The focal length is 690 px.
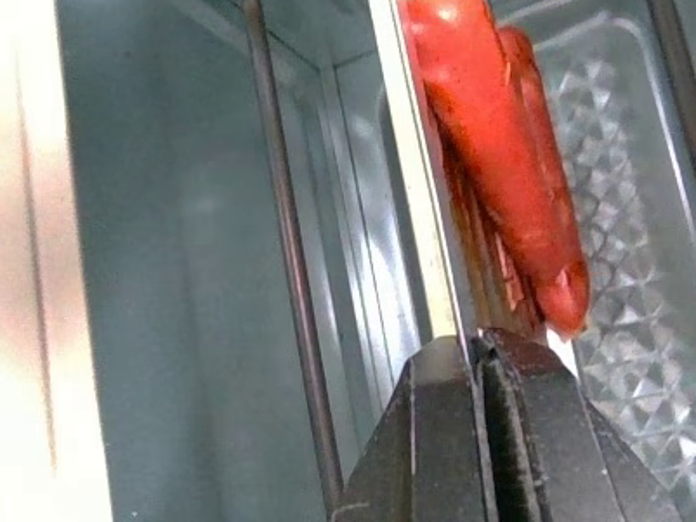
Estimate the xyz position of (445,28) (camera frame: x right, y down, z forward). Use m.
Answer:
(0.016, -0.038, 0.112)

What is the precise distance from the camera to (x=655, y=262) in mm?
278

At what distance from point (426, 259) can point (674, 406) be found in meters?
0.202

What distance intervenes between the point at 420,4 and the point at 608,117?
0.213 meters

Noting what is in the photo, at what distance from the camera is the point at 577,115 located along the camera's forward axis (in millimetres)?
303

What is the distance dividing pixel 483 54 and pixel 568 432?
71 mm

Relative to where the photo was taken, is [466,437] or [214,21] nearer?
[466,437]

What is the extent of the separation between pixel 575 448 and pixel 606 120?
0.861 feet

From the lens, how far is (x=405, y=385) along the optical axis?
0.078 meters

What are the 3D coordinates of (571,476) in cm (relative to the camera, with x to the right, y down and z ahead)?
(2.1, 2.1, 6.3)

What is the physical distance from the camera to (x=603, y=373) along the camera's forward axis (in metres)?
0.264

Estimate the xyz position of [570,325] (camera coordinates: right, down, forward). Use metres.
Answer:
(0.067, 0.019, 0.202)

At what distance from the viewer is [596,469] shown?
0.064m

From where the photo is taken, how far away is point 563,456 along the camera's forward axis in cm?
6.5

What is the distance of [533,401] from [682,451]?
0.730 ft

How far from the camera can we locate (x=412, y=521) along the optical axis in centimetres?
6.1

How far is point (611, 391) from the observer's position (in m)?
0.262

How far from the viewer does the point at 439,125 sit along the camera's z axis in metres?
0.122
